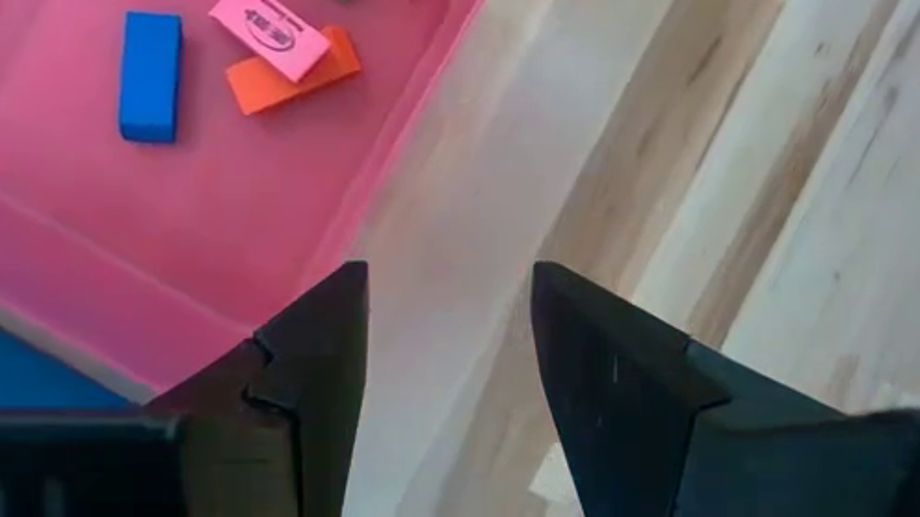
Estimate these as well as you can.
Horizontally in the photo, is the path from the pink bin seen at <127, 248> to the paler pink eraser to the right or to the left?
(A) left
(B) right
(B)
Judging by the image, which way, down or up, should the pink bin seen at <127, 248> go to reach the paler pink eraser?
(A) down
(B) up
(B)
